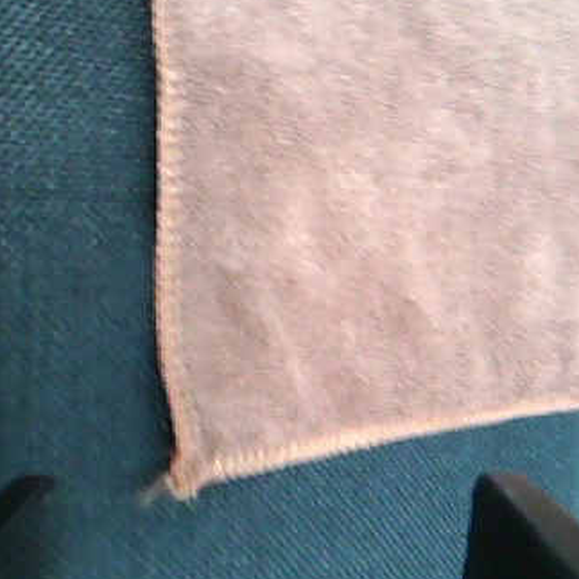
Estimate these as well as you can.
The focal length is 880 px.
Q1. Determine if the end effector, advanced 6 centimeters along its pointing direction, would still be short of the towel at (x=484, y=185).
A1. yes

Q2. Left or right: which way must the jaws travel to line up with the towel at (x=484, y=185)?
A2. right

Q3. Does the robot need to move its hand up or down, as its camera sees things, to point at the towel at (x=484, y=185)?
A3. up

